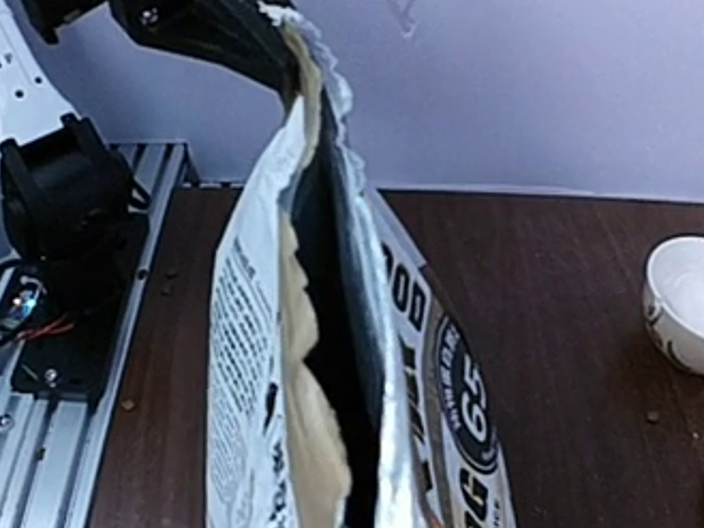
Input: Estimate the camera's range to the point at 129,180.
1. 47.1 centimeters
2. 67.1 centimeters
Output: 1. 47.1 centimeters
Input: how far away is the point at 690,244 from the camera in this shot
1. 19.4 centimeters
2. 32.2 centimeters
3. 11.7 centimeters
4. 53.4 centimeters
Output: 4. 53.4 centimeters
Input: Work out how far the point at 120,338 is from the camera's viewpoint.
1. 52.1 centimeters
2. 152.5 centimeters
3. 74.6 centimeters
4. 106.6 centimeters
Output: 1. 52.1 centimeters
